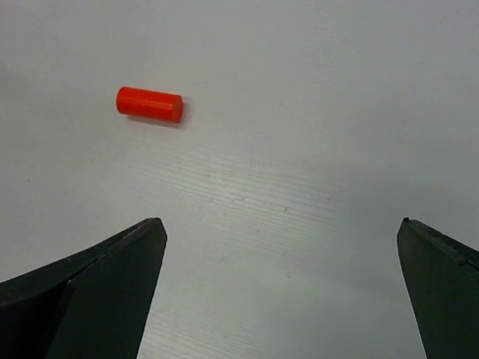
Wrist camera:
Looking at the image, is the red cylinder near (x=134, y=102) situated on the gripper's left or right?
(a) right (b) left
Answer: (b)
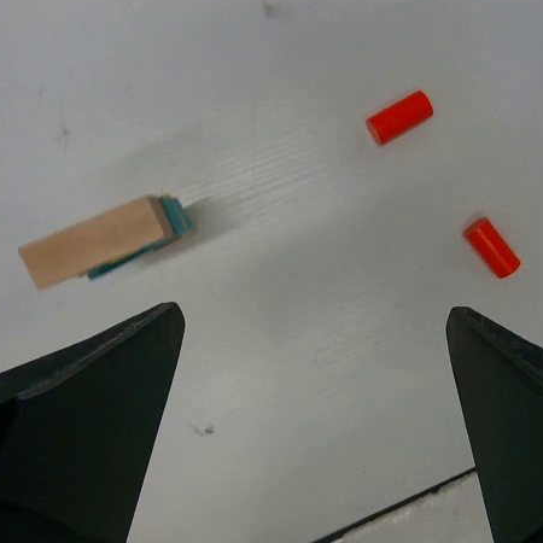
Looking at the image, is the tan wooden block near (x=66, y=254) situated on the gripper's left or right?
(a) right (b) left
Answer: (b)
